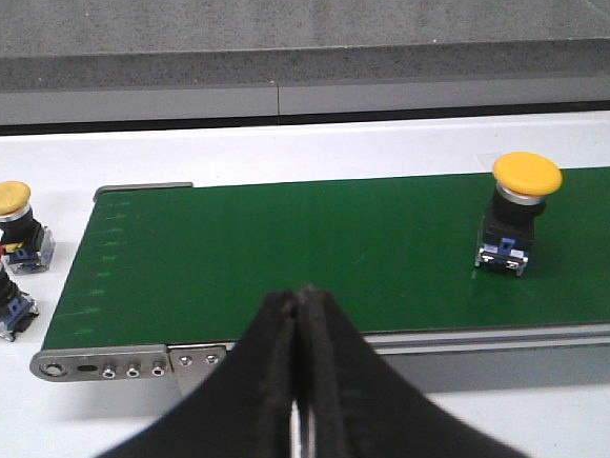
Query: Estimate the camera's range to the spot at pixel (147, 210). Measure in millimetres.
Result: Roughly 395 mm.
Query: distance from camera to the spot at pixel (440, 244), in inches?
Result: Roughly 14.4 in.
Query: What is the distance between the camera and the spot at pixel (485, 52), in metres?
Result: Roughly 0.551 m.
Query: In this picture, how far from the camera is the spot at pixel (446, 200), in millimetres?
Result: Roughly 400 mm.
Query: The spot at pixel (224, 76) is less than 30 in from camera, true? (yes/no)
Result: Yes.
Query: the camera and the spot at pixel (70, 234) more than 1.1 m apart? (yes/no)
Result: No.
